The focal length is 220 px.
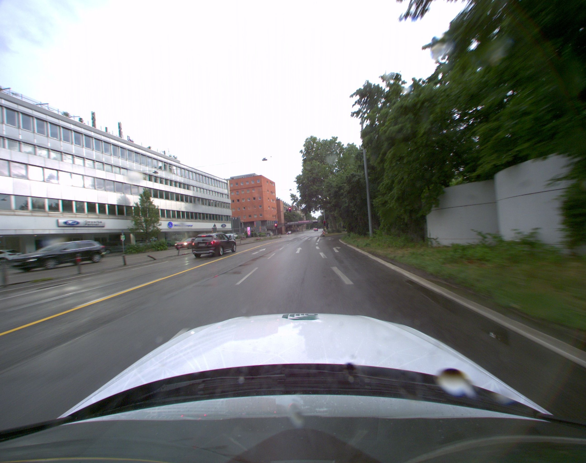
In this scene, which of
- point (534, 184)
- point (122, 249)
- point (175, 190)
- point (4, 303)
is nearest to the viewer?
point (4, 303)

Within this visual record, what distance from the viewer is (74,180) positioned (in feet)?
100

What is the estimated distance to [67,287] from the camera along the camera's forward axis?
7157mm

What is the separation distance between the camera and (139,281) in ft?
24.6

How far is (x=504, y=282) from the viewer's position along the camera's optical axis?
4.60m

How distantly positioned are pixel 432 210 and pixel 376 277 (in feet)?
23.8

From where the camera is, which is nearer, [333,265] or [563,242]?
[563,242]

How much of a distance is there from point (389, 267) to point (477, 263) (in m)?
2.77

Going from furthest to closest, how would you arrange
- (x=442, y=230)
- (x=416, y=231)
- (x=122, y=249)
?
(x=122, y=249) > (x=416, y=231) > (x=442, y=230)

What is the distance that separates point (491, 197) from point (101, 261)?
80.2 ft

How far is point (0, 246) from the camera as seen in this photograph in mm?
27841

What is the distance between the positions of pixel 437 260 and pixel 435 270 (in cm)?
129

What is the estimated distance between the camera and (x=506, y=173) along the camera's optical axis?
748cm

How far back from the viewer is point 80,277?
9027mm

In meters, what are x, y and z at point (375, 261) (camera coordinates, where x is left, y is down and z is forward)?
(-3.61, 1.41, 10.09)

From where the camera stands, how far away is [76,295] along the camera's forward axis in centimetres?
598

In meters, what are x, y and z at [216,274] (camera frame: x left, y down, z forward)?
(2.98, 1.63, 8.08)

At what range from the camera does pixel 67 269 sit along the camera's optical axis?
41.0 ft

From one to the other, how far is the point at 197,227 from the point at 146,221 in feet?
52.7

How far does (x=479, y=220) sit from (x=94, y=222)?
1591 inches

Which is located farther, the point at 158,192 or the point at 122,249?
the point at 158,192

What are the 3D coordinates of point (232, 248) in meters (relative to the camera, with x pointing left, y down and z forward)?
(5.26, 1.48, 17.89)

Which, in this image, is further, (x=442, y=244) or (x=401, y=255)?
(x=442, y=244)
